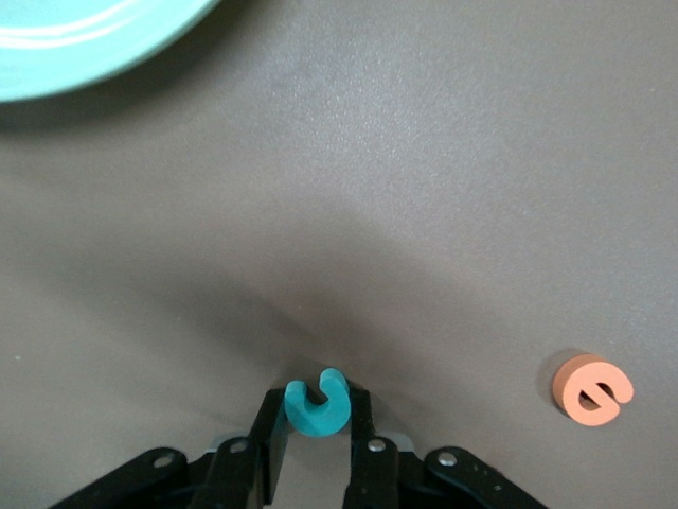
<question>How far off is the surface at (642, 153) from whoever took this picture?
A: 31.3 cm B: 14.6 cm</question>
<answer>B</answer>
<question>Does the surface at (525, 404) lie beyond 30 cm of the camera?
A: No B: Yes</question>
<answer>A</answer>
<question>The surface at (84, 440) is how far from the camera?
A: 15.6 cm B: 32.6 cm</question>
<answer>A</answer>
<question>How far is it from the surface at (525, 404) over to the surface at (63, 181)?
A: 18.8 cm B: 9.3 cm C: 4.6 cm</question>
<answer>A</answer>
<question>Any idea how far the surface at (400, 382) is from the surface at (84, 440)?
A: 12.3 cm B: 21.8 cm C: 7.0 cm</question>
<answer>A</answer>
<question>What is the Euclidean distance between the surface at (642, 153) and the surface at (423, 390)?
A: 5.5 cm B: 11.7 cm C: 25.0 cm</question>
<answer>B</answer>
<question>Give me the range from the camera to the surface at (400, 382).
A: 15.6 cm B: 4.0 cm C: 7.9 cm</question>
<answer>A</answer>
